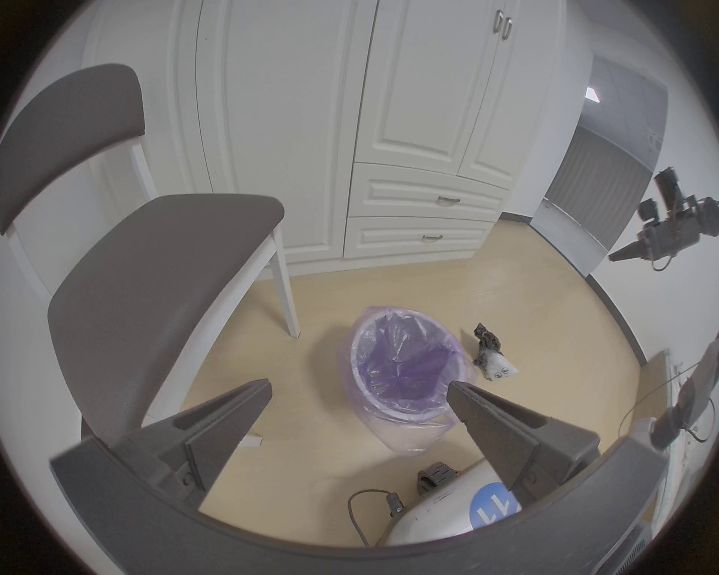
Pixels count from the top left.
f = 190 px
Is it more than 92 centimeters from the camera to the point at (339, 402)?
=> Nope
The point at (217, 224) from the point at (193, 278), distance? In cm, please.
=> 10.5 centimeters
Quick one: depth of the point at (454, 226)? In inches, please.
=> 31.8 inches
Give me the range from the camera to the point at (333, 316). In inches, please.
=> 26.6 inches
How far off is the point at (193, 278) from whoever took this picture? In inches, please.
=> 6.4 inches
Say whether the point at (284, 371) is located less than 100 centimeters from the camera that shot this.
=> Yep
